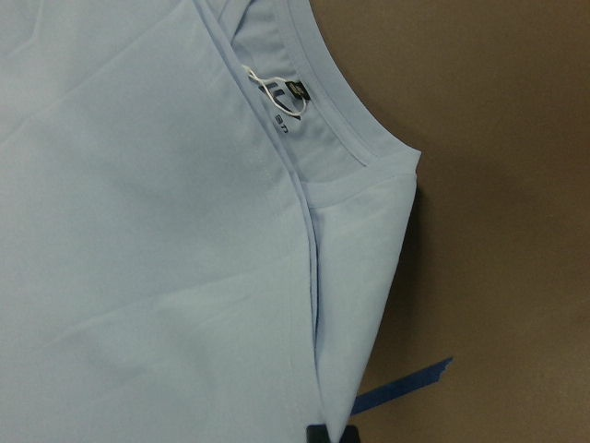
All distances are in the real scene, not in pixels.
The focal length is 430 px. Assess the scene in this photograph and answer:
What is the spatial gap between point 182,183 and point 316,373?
0.547 feet

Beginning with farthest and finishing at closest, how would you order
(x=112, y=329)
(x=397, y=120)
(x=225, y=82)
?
(x=112, y=329) → (x=225, y=82) → (x=397, y=120)

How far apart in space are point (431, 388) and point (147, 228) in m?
0.223

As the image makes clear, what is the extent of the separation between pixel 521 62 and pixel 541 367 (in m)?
0.180

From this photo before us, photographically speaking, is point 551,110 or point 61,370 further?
point 61,370

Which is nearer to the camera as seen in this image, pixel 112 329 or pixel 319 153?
pixel 319 153

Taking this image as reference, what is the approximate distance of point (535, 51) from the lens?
250 millimetres

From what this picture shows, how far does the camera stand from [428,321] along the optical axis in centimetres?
26.6

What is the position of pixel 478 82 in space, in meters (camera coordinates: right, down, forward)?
(0.111, -0.083, 0.258)

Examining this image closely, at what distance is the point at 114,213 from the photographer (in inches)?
12.72

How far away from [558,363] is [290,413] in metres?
0.167

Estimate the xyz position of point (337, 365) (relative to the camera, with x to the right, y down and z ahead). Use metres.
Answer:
(0.019, 0.066, 0.193)

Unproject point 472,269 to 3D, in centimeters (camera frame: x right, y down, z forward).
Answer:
(10.7, 3.0, 25.9)

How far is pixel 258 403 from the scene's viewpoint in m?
0.300

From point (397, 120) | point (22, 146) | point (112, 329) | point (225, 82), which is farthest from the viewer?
point (22, 146)

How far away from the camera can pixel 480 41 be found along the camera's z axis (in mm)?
258

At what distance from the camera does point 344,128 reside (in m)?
0.279

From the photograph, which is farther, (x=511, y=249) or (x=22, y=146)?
(x=22, y=146)

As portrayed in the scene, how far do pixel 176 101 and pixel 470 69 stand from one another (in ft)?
0.656

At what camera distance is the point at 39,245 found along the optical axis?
34.1 cm

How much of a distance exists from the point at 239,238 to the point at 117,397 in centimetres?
15.6

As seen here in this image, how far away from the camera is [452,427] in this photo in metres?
0.263

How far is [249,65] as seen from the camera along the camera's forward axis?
11.66 inches
